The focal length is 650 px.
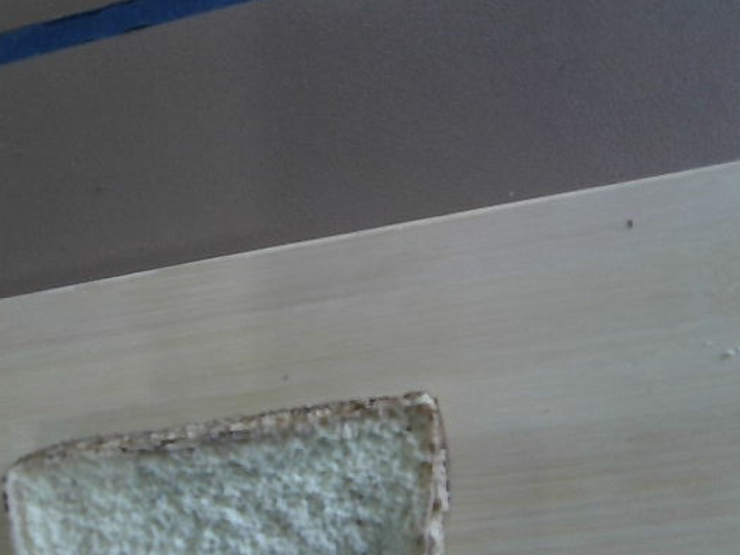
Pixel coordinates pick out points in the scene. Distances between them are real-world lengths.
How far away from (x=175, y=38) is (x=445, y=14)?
0.08 meters

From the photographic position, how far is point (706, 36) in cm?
17.0

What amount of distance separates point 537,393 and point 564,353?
12 millimetres

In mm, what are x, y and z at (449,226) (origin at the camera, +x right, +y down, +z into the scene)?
(20, -13, 167)

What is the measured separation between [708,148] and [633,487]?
0.286 feet

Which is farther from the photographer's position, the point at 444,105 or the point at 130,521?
the point at 444,105

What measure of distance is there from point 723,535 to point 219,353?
0.427 feet

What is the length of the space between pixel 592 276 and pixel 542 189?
28 millimetres

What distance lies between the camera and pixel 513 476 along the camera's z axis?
162mm

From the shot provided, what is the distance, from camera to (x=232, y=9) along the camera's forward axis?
0.19 meters

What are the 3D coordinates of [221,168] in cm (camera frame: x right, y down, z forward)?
(-4.3, -3.2, 18.9)

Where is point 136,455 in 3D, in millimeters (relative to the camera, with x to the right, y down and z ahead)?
(-56, 42, 155)

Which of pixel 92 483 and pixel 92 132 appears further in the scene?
pixel 92 132

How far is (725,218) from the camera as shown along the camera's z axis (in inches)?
6.20

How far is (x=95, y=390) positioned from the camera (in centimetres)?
17.9

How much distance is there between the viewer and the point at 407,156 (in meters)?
0.18

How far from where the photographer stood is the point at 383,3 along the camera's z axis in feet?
0.60

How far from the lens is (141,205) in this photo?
0.19 m

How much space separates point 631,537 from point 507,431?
3.7 centimetres

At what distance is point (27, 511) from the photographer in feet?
0.51

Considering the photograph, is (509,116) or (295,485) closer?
(295,485)
